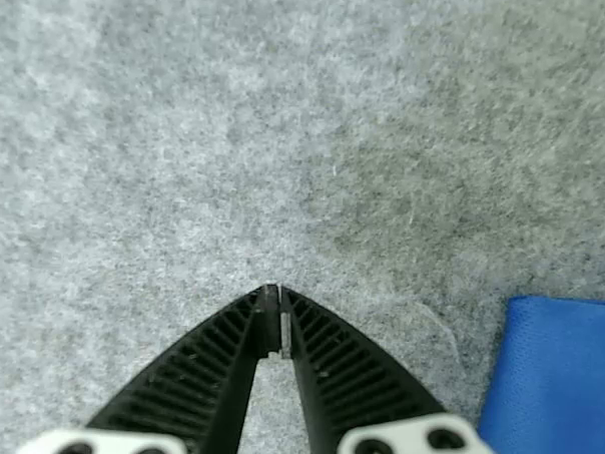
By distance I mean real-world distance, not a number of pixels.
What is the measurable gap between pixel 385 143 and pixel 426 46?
0.027 metres

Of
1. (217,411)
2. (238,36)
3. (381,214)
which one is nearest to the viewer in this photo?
(217,411)

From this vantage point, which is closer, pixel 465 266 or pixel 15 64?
pixel 15 64

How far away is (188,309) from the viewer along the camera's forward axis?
144 mm

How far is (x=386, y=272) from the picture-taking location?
146 millimetres

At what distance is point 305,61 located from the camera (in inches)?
4.66

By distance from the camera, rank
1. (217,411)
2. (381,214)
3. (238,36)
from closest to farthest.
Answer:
(217,411), (238,36), (381,214)

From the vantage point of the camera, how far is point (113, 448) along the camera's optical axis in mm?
72

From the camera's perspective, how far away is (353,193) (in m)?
0.133

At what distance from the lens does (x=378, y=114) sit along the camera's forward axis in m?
0.125

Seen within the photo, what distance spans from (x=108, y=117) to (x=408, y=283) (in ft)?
0.333

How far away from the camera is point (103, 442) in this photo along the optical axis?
73 millimetres

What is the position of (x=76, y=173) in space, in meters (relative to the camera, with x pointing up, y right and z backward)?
(0.015, -0.063, -0.127)

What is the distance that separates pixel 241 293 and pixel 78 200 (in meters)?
0.055

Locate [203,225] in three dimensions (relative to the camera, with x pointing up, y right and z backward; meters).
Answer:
(0.000, -0.029, -0.134)

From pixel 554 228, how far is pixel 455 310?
0.040 meters

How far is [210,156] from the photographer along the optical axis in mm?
126

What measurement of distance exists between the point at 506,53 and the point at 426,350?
3.78 inches

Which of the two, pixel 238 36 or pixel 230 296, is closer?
pixel 238 36

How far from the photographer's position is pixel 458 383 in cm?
16.4

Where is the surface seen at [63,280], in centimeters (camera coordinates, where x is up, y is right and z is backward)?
(-1.6, -7.3, -13.9)

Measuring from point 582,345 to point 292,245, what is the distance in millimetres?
97

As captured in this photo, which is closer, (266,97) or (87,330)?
(266,97)
